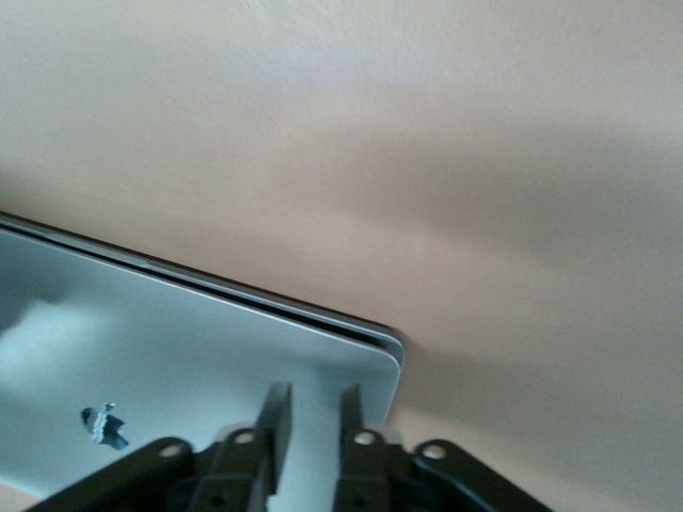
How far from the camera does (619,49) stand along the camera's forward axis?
0.425 feet

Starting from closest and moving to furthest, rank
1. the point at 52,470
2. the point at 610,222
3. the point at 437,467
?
the point at 437,467
the point at 610,222
the point at 52,470

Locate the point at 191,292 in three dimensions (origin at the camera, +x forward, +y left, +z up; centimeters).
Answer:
(19.4, 7.2, -1.7)

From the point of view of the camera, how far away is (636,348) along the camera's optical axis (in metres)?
0.164

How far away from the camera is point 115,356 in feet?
0.726

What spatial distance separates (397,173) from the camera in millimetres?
159

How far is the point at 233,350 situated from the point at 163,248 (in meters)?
0.059

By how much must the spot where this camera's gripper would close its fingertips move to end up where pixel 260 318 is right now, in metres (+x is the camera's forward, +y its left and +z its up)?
(0.027, 0.028, 0.032)

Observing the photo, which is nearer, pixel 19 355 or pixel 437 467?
pixel 437 467

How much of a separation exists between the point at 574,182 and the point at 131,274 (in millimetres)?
195

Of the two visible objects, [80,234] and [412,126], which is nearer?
[412,126]

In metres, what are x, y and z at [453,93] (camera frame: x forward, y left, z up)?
(0.145, -0.038, 0.058)

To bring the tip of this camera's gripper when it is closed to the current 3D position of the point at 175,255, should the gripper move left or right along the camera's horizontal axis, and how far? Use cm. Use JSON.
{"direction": "left", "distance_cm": 6.9}

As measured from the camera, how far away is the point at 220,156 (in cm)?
17.2

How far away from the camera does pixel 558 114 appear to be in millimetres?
140

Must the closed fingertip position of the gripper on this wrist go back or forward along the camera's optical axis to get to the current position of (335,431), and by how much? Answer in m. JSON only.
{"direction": "forward", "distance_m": 0.042}

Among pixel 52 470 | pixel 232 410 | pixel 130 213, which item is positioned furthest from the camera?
pixel 52 470

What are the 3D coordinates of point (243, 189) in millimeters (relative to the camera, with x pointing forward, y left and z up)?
(175, 43, 29)

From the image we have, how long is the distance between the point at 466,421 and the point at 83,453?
23.8cm

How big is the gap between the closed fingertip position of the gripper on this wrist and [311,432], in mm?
55

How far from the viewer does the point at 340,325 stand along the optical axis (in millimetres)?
182

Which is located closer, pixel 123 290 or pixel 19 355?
pixel 123 290

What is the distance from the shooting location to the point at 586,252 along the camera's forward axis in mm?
155

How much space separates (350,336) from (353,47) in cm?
11.7

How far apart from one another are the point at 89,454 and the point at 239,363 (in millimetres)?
143

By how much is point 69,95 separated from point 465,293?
19.0 centimetres

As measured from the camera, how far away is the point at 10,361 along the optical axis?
0.243 meters
